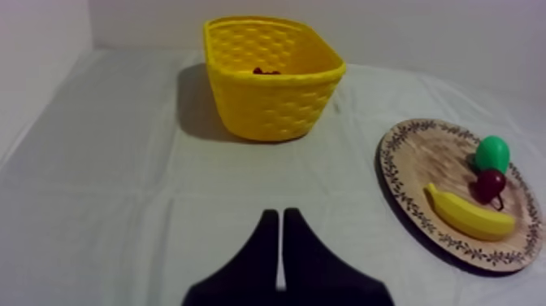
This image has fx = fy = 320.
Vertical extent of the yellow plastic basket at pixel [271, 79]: 11.3 centimeters
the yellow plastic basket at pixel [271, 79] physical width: 17.0 centimeters
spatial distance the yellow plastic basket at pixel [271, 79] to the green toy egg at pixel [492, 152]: 38.2 centimeters
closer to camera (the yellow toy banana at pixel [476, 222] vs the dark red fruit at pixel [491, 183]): the yellow toy banana
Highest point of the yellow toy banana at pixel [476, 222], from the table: 3.8 centimeters
